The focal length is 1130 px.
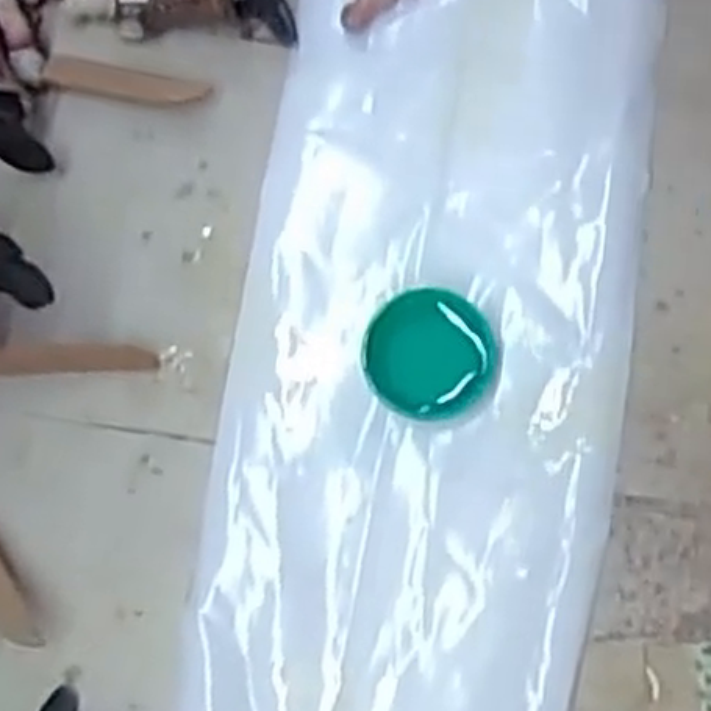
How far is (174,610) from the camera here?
0.285 meters

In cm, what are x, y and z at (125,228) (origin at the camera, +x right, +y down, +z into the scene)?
(-6.0, -3.4, 29.9)

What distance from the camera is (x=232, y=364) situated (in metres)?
0.291

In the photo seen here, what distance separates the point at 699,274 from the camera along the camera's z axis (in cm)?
28.2

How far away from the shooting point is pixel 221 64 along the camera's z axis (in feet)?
0.980

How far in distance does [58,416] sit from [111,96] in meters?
0.085

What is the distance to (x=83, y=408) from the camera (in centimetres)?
29.3

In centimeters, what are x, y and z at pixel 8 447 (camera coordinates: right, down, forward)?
(-8.6, 2.2, 29.3)

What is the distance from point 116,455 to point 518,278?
11.1 cm

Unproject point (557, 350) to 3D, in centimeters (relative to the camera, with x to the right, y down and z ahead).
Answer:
(5.1, -0.1, 28.3)

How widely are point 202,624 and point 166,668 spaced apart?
13mm

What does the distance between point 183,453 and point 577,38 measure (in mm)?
149

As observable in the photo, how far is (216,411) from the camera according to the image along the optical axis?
0.290 metres

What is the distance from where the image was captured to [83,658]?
287 mm

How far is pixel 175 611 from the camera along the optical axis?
0.285 meters

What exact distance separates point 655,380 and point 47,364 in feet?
0.488

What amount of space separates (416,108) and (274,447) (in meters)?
0.095

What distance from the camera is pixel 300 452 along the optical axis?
28.6 cm
